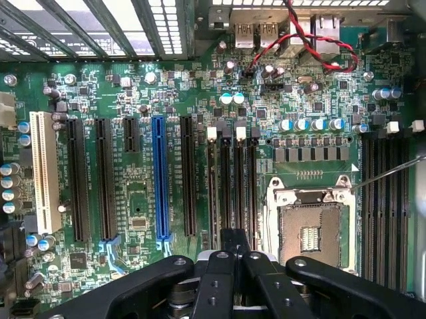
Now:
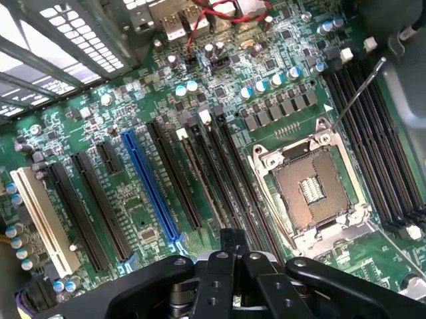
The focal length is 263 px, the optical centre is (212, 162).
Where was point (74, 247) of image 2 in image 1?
[63, 209]
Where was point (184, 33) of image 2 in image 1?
[251, 46]
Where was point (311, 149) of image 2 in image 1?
[325, 201]
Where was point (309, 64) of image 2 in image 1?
[353, 121]
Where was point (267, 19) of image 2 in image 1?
[333, 64]
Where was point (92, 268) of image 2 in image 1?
[71, 235]
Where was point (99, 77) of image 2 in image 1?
[153, 54]
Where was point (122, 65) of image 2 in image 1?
[181, 52]
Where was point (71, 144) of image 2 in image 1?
[99, 107]
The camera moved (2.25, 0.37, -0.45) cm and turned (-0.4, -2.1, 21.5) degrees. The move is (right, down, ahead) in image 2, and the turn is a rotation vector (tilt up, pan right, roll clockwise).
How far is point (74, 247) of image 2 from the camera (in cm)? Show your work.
Same point in image 1: (63, 209)
Lens distortion: small
Without the rotation = (63, 209) rotated by (0.4, 2.1, -21.5) degrees = (102, 255)
Disparity in x = 102 - 74 = 28 px
Pixels from centre = 102 - 212 = -110 px
Depth = (focal length * move right - pixels from centre * move ahead) / disparity = (263 * 2.25 - (-110) * (-0.45)) / 28 = (591.75 - 49.5) / 28 = 542.25 / 28 = 19.4 cm
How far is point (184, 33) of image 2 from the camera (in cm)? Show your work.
Same point in image 1: (251, 46)
Lens distortion: small
Without the rotation = (251, 46) rotated by (0.4, 2.1, -21.5) degrees = (215, 35)
Disparity in x = 215 - 184 = 31 px
Pixels from centre = 215 - 212 = 3 px
Depth = (focal length * move right - pixels from centre * move ahead) / disparity = (263 * 2.25 - 3 * (-0.45)) / 31 = (591.75 - (-1.35)) / 31 = 593.1 / 31 = 19.1 cm
